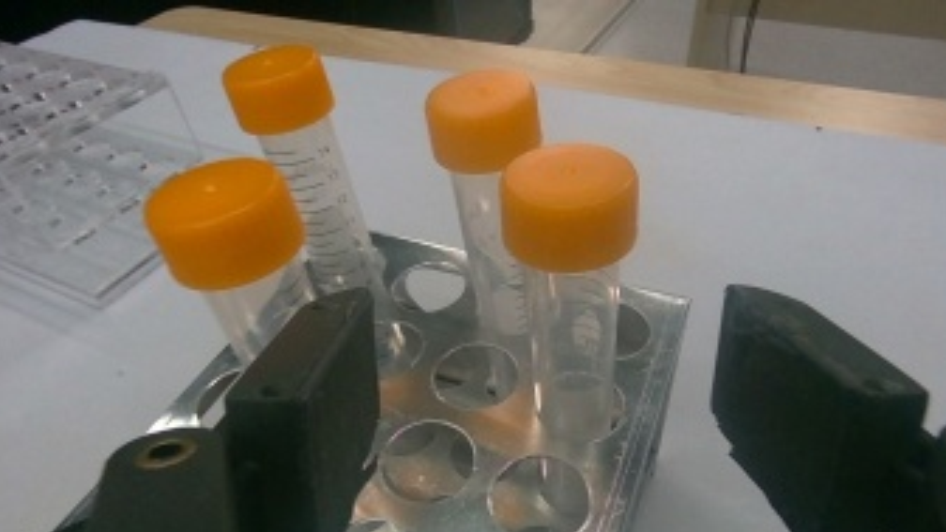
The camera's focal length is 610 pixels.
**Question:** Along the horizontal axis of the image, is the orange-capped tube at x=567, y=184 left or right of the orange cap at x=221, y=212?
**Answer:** right

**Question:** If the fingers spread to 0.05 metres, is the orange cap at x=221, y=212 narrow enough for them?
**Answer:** Yes.

